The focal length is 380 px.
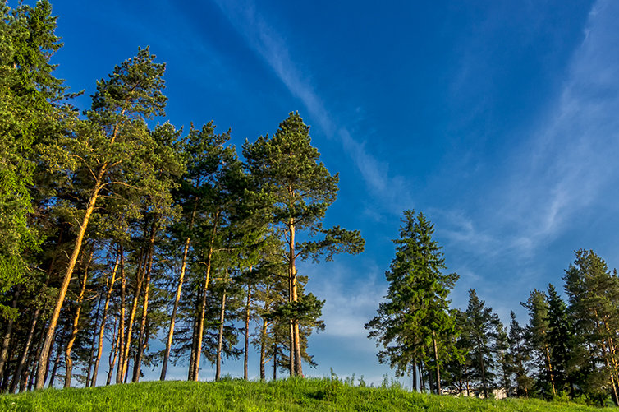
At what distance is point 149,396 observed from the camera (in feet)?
39.2

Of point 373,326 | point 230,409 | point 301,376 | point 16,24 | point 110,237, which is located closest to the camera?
point 230,409

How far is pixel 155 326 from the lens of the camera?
101 ft

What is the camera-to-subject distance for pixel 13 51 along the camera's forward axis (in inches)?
719

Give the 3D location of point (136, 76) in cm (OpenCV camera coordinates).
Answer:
(-982, -758, 2409)

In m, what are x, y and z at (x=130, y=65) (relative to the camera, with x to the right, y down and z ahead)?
(-10.10, -8.13, 23.94)

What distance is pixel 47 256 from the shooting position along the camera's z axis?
2421 cm

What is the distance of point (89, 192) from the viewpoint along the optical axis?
21.9 metres

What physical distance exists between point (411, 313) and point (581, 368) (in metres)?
18.0

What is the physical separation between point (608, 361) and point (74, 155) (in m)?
42.0

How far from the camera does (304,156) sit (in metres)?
23.3

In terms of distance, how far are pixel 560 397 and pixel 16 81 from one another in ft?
126

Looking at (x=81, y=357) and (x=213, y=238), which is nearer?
(x=213, y=238)

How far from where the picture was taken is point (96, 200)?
21811 mm

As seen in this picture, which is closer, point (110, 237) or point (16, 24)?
point (16, 24)

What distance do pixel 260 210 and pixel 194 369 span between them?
35.0 feet

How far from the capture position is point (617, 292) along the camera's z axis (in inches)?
1237

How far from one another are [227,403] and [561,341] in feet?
127

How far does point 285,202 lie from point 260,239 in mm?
5270

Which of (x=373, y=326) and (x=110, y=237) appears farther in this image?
(x=373, y=326)

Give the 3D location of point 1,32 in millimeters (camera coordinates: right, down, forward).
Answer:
(-12374, -7081, 17685)

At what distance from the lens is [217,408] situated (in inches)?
417

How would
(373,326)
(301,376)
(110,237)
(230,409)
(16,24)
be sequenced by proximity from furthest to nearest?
(373,326)
(110,237)
(16,24)
(301,376)
(230,409)
